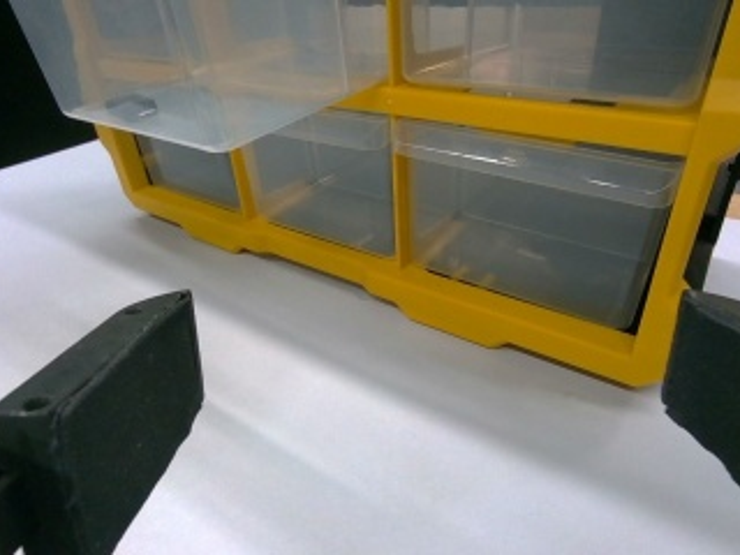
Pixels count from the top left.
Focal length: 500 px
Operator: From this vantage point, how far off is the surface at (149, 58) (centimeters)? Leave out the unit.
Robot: 17.3
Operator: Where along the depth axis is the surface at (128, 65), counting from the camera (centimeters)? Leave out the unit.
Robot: 18.1
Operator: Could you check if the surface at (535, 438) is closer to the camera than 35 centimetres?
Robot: Yep.
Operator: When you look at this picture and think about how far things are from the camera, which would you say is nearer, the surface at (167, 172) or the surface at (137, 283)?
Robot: surface at (137, 283)
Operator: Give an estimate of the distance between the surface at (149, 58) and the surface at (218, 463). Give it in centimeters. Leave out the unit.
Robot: 15.5
